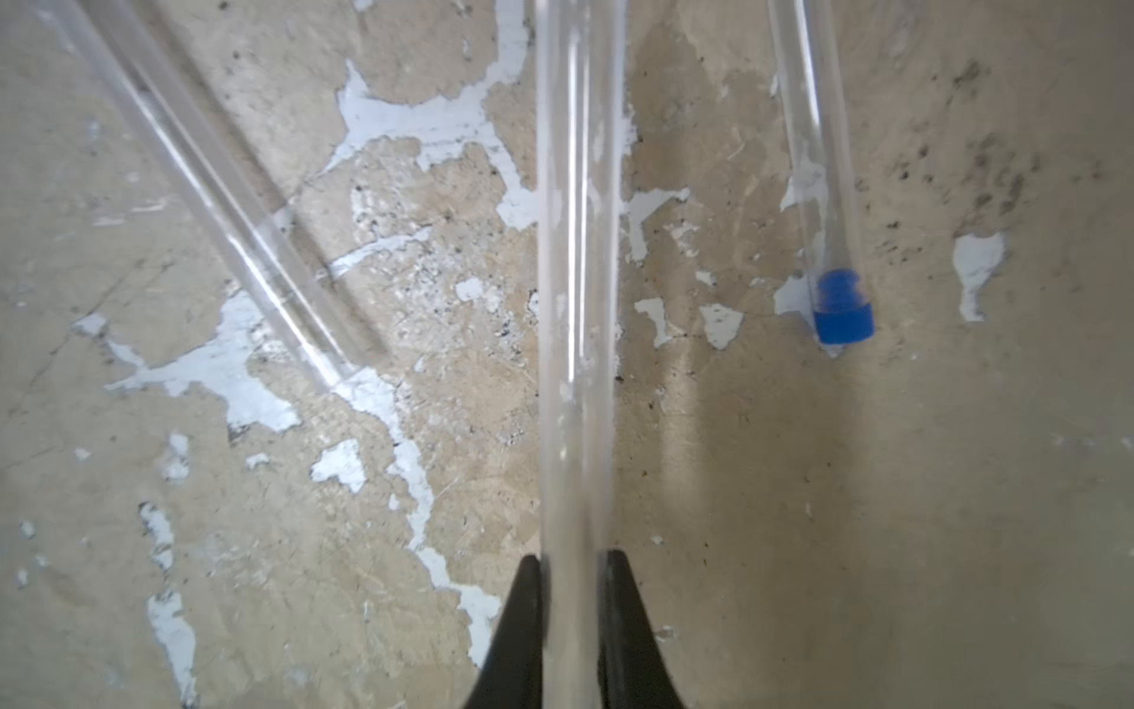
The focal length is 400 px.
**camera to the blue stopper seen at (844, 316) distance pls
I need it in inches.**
4.9 inches

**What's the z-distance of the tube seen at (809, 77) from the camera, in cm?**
12.2 centimetres

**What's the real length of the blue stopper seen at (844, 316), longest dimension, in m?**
0.023 metres

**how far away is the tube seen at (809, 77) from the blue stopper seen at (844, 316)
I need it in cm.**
6.9 centimetres

